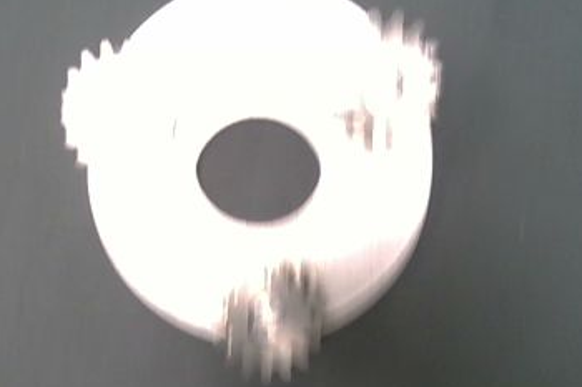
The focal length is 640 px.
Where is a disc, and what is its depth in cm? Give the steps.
Location: (366, 235)
Edge pixels: (102, 47), (410, 256)
Apparent size = √((410 − 102)² + (256 − 47)²) = 372 px
True size ≈ 15.0 cm
Distance from the camera = focal length × true size / apparent size = 640 × 15.0 / 372 = 25.8 cm
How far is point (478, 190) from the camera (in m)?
0.259
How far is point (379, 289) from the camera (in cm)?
26.3
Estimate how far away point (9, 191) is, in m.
0.270
